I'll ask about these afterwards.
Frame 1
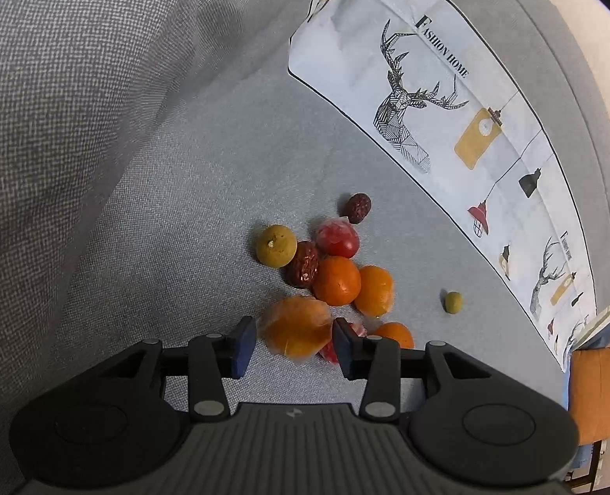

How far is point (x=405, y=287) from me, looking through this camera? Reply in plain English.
Around 28.6 centimeters.
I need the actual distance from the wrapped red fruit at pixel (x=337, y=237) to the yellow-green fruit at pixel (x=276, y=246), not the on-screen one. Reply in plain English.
I get 5.4 centimeters.
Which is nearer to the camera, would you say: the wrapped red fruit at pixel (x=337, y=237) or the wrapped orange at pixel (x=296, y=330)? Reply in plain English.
The wrapped orange is nearer.
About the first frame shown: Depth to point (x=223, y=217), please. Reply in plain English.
Depth: 18.9 centimeters.
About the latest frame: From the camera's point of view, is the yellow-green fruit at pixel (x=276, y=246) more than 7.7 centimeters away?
Yep.
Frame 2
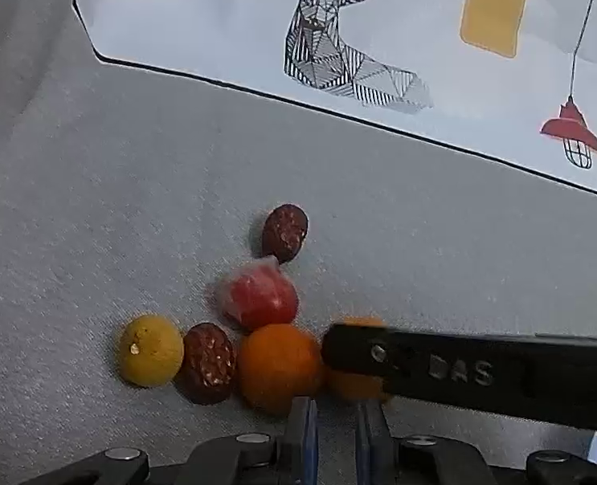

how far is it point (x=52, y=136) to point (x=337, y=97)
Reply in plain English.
About 21.5 centimeters apart.
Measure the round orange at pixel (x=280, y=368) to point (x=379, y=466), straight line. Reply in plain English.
Just about 13.5 centimeters.
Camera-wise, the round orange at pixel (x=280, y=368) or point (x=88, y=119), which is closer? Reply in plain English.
The round orange at pixel (x=280, y=368) is nearer.
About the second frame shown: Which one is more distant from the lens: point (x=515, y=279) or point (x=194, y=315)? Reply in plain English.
Point (x=515, y=279), I'd say.
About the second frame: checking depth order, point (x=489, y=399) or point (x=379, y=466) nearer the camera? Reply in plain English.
Should be point (x=379, y=466).
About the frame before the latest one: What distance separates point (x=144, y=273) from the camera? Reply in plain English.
Roughly 14.3 centimeters from the viewpoint.
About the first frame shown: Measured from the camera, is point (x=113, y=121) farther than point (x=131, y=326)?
Nope.
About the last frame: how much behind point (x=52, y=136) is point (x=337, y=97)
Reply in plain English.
Around 13.0 centimeters deeper.
